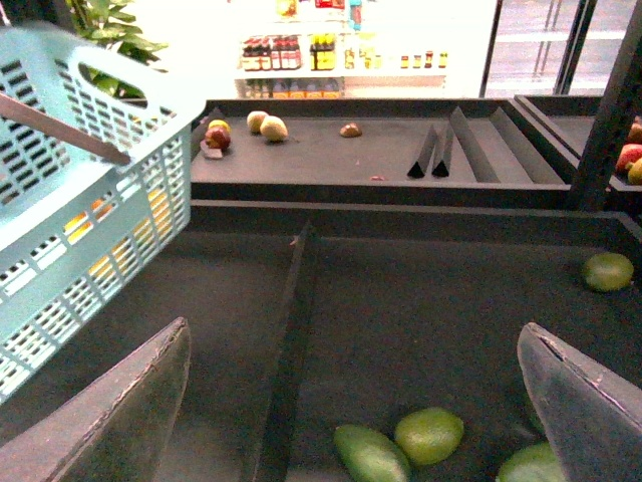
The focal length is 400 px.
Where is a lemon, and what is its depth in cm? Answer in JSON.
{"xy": [428, 434], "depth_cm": 44.6}
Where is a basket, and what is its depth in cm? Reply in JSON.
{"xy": [96, 238], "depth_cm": 35.6}
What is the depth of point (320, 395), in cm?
54.6
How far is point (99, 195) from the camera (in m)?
0.33
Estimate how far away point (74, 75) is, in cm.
44.8
